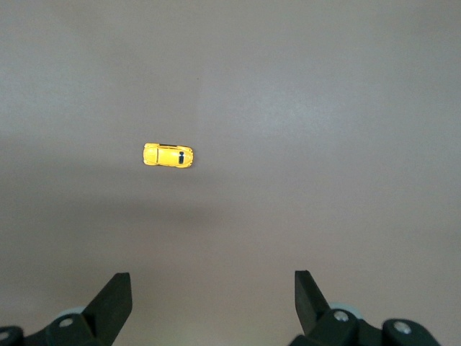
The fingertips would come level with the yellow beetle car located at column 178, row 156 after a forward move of 42cm.
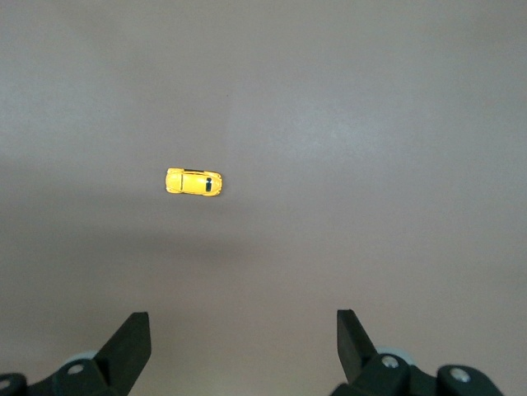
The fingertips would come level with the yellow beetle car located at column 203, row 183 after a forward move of 43cm.
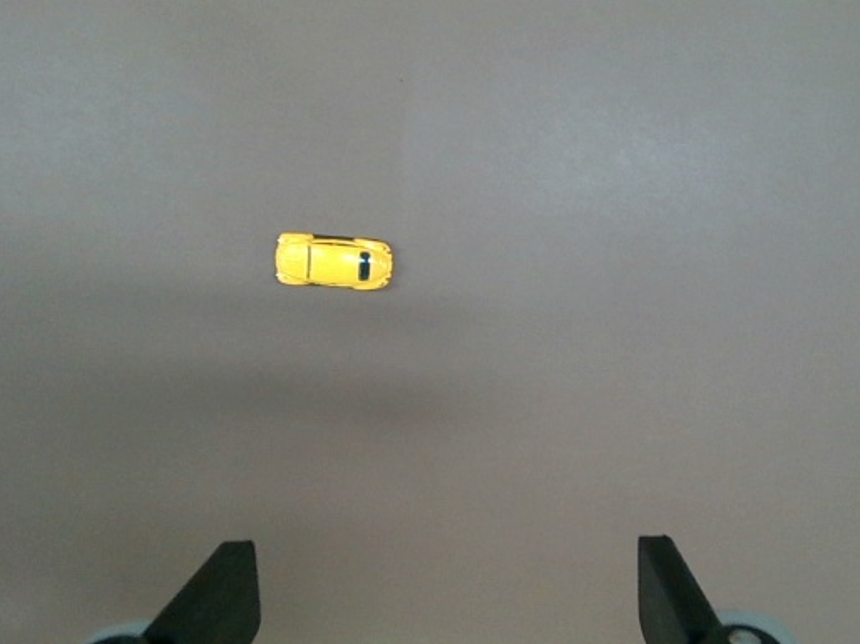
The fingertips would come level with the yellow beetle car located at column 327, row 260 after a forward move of 42cm.
